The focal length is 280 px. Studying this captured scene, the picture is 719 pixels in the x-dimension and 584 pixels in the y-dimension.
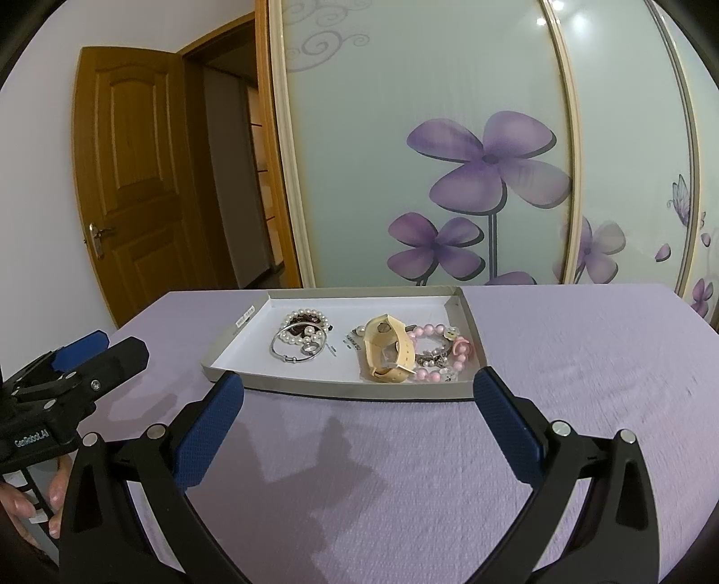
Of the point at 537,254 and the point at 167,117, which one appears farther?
the point at 167,117

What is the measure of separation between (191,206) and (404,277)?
1432 millimetres

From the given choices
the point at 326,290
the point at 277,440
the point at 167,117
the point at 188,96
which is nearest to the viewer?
the point at 277,440

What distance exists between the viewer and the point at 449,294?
381mm

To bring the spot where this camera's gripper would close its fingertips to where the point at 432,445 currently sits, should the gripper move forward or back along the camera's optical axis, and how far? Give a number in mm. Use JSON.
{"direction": "forward", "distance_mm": 61}

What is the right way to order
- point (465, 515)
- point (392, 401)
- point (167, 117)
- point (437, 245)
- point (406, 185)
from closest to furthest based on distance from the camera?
point (465, 515) → point (392, 401) → point (406, 185) → point (437, 245) → point (167, 117)

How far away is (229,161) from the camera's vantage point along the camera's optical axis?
1908mm

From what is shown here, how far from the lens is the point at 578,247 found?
2.078 feet

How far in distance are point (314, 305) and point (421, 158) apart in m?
0.489

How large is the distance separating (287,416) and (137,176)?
59.38 inches

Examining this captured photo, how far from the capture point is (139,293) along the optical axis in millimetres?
1092

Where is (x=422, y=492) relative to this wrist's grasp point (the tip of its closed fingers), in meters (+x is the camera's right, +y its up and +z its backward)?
(0.044, -0.105, -0.025)

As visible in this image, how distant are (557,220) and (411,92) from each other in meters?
0.536

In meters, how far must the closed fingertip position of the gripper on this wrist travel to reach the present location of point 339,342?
0.208

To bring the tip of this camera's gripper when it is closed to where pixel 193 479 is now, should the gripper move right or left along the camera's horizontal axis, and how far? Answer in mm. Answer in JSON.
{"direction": "left", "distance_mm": 52}

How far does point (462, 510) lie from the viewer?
5.29 inches

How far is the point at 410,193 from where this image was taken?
0.695 metres

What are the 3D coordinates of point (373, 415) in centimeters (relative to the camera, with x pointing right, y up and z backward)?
(1.3, -10.9, -22.8)

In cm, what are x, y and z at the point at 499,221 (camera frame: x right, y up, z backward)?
(38.9, 19.3, -67.6)

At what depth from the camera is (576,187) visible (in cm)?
56.1

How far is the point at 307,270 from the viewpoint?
2.740 feet

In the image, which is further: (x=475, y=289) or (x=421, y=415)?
(x=475, y=289)

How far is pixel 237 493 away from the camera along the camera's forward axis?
157 mm

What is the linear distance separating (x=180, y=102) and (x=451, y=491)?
2.057 m

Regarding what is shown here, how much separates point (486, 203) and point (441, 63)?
0.405 metres

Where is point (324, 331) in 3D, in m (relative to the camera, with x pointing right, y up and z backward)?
(-0.043, -0.050, -0.343)

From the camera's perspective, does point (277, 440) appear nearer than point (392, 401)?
Yes
